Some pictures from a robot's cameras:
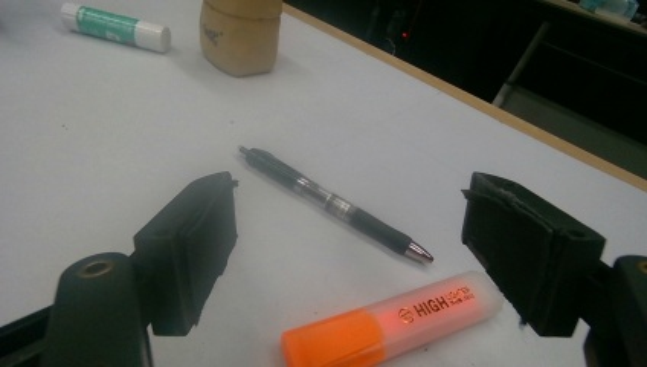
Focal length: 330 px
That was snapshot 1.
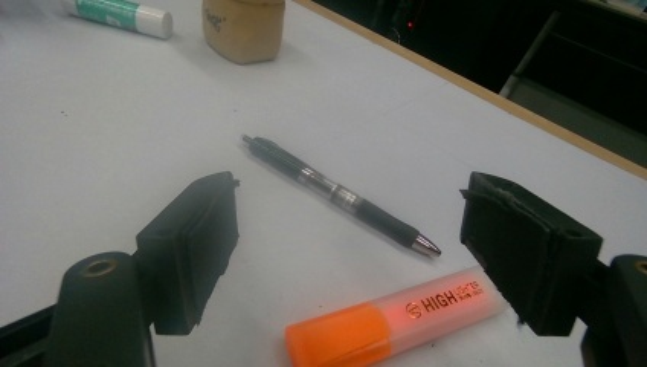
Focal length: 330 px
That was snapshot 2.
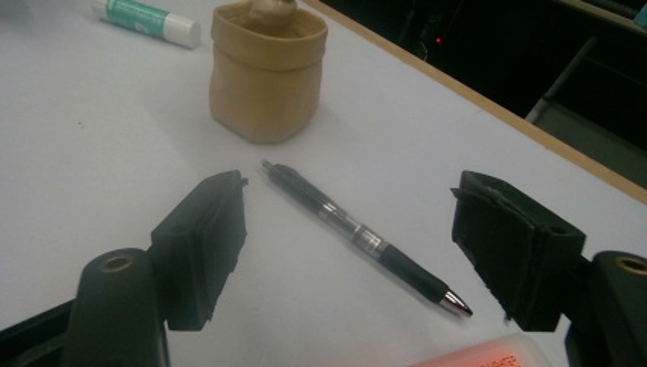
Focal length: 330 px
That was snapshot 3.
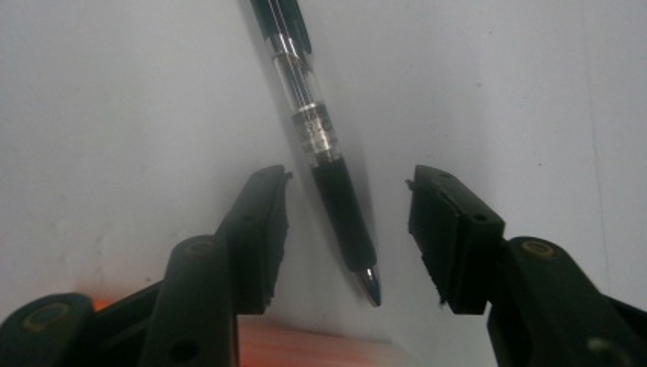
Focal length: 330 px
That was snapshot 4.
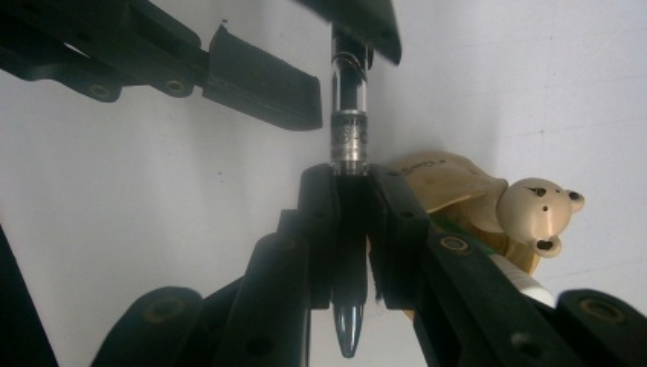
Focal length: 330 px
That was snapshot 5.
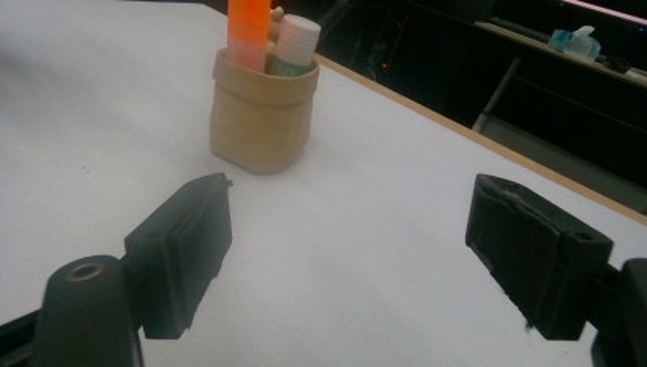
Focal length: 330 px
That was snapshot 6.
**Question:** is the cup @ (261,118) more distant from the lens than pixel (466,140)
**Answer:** No

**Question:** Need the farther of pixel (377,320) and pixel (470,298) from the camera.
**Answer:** Pixel (470,298)

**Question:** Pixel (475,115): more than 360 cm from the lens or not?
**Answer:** No

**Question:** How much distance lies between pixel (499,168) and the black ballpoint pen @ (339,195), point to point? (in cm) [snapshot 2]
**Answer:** 16.3 cm

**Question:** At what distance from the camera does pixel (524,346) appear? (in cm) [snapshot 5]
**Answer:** 4.9 cm

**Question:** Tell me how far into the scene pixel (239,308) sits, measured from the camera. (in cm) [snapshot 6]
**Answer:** 16.2 cm

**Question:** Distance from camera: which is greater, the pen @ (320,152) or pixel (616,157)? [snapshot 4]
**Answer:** Pixel (616,157)

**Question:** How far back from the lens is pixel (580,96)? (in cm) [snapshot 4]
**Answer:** 14.3 cm

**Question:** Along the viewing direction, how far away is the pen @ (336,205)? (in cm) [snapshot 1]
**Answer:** 21.2 cm

